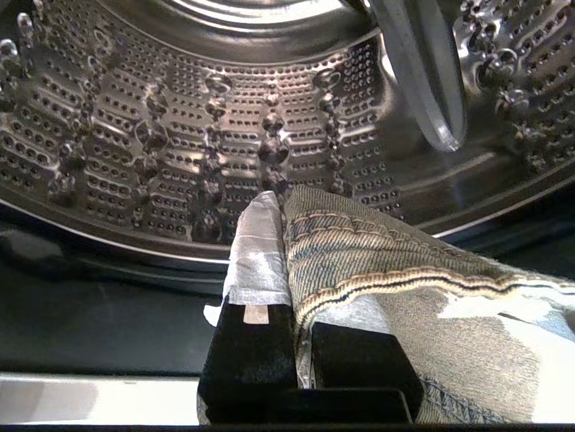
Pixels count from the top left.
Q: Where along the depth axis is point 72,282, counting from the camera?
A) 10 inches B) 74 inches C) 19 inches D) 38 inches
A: A) 10 inches
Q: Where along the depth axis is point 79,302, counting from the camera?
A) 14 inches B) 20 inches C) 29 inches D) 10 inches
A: D) 10 inches
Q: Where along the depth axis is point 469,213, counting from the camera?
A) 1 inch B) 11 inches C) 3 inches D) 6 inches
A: B) 11 inches
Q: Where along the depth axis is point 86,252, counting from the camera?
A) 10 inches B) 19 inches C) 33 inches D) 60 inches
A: A) 10 inches
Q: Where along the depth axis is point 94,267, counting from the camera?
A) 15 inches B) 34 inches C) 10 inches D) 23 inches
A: C) 10 inches
